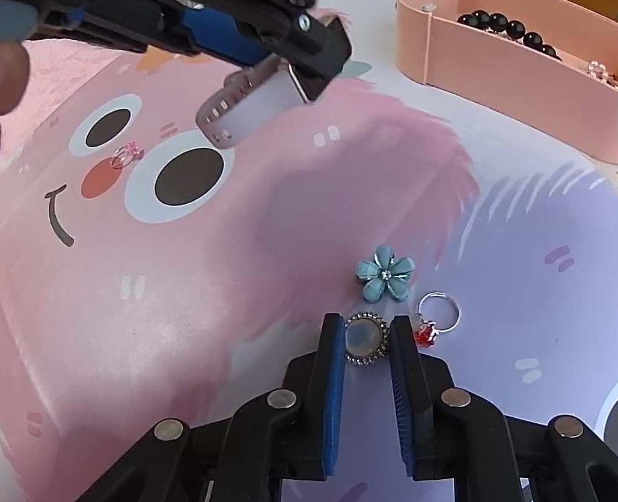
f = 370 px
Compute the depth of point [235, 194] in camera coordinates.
Roughly 0.179 meters.

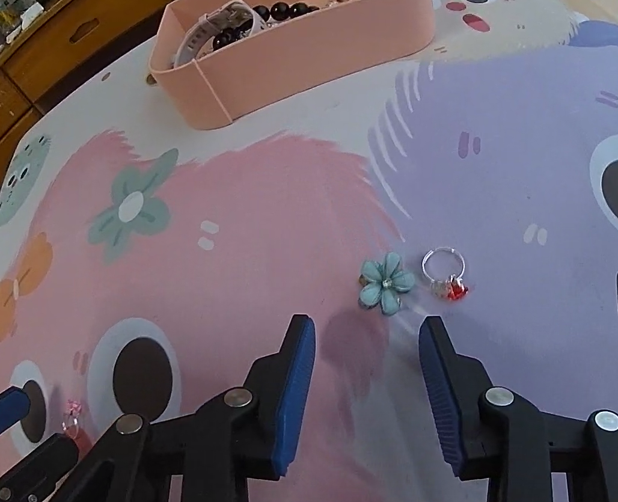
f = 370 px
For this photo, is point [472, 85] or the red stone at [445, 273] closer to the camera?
Should be the red stone at [445, 273].

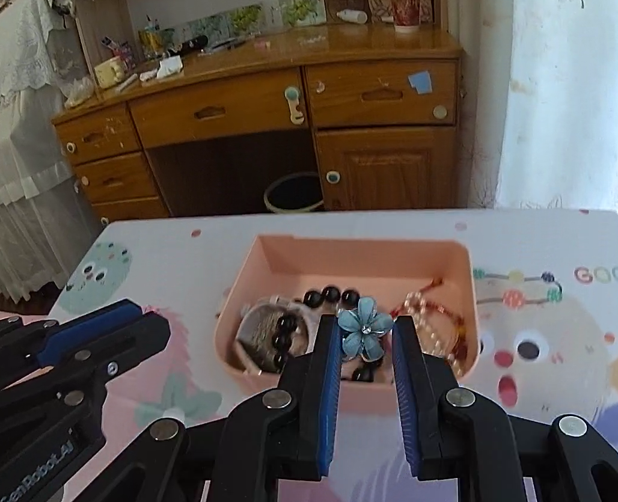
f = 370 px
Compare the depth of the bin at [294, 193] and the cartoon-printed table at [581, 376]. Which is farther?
The bin, I'd say.

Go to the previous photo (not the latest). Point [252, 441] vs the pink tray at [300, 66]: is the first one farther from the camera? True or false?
false

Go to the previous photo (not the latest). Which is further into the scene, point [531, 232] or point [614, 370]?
My answer is point [531, 232].

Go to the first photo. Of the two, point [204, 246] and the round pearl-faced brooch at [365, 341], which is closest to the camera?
Going with the round pearl-faced brooch at [365, 341].

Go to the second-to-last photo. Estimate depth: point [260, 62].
Its depth is about 0.180 meters.

